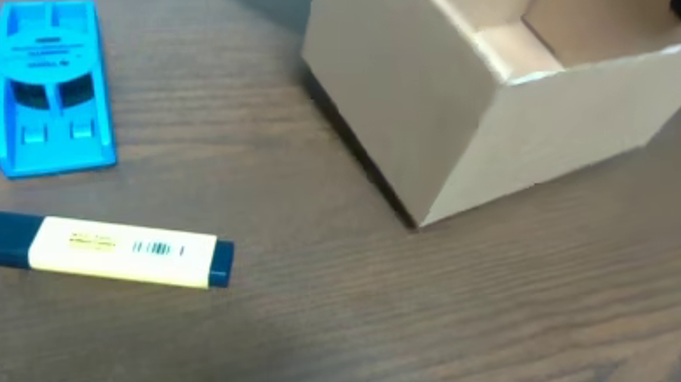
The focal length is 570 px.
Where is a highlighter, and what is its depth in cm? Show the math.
Pixel: (4, 238)
Opposite edges: (86, 275), (92, 221)
Size in pixels = sqrt((92 - 86)**2 + (275 - 221)**2) = 54 px
Physical size ~ 2.4 cm
Distance = focal length * physical size / size in pixels = 570 * 2.4 / 54 = 25.3 cm
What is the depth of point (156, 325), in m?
0.24
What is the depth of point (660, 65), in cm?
27.0
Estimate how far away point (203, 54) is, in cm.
37.4
